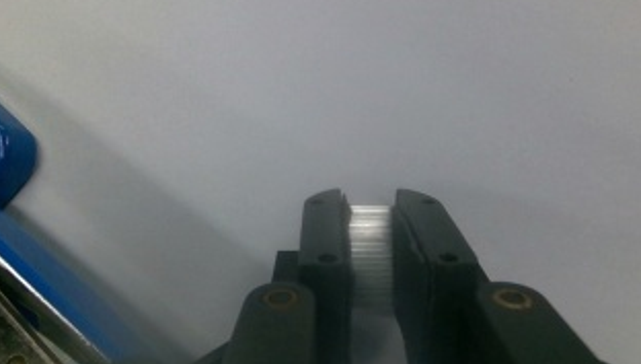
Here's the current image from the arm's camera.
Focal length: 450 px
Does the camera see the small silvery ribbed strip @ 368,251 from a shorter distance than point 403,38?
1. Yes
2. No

1

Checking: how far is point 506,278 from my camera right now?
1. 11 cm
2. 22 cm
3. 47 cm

1

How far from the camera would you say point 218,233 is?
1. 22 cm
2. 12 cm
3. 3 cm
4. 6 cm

2

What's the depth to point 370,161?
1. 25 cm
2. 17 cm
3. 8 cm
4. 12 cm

4

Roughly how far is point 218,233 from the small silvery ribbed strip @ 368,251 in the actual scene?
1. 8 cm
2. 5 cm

2

